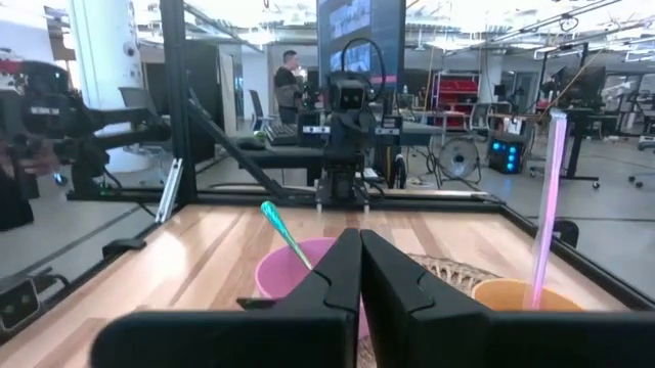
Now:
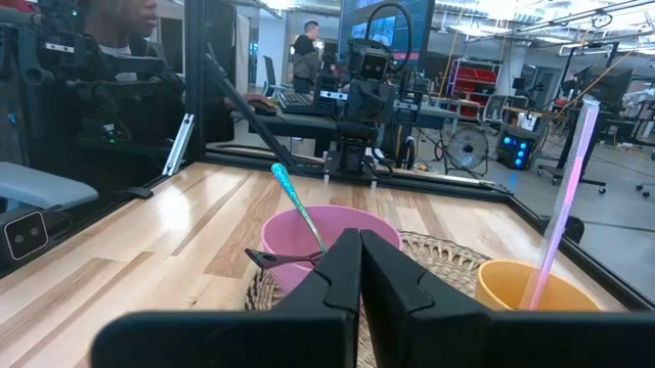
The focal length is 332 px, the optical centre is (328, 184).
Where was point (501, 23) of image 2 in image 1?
[475, 35]
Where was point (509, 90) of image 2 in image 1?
[491, 97]
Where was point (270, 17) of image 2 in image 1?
[252, 52]
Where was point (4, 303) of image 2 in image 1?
out of view
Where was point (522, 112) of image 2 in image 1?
[507, 118]
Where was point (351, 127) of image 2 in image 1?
[338, 154]
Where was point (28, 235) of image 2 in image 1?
[18, 304]
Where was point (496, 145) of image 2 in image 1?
[486, 152]
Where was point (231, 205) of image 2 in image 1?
[226, 247]
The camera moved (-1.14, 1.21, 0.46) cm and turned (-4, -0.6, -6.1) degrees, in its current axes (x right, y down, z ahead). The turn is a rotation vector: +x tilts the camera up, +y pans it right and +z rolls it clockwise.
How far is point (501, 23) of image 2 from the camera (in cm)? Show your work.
Match in image 1: (475, 35)
Lens distortion: small
Corrected for the turn = (475, 35) rotated by (4, 0.6, 6.1) degrees = (501, 23)
Disparity in x = 501 - 501 = 0 px, too small to triangulate
Estimated depth: about 459.3 cm
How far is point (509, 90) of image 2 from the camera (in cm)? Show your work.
Match in image 1: (491, 97)
Lens distortion: small
Corrected for the turn = (491, 97) rotated by (4, 0.6, 6.1) degrees = (508, 90)
Disparity in x = 508 - 509 = -1 px, too small to triangulate
Estimated depth: about 472.6 cm
